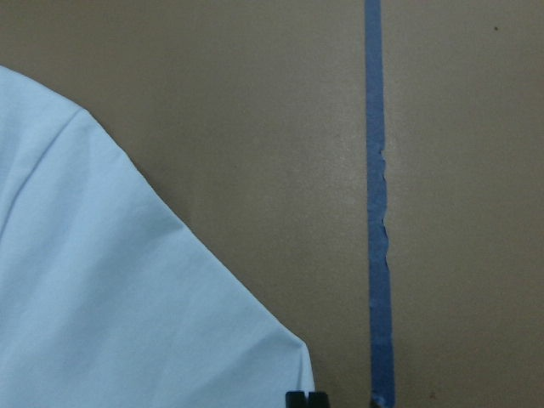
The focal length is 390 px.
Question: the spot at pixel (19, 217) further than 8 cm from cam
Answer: yes

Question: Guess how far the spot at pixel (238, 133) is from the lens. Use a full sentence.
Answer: The spot at pixel (238, 133) appears at a camera distance of 22.2 cm.

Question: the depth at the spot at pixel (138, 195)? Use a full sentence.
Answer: The z-distance from the camera to the spot at pixel (138, 195) is 20.5 cm.

